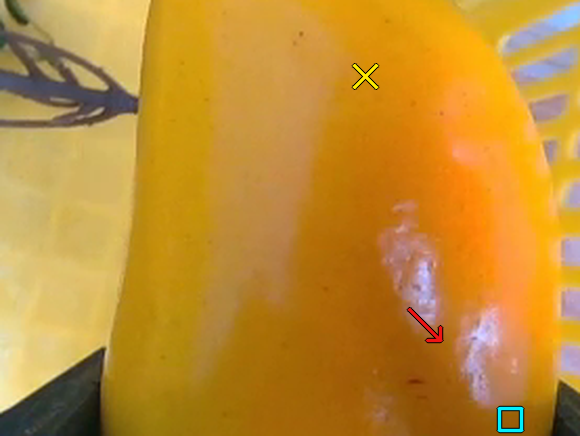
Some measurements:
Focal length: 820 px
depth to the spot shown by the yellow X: 3.9 inches
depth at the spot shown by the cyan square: 4.0 inches
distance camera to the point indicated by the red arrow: 3.8 inches
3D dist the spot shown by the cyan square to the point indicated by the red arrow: 0.6 inches
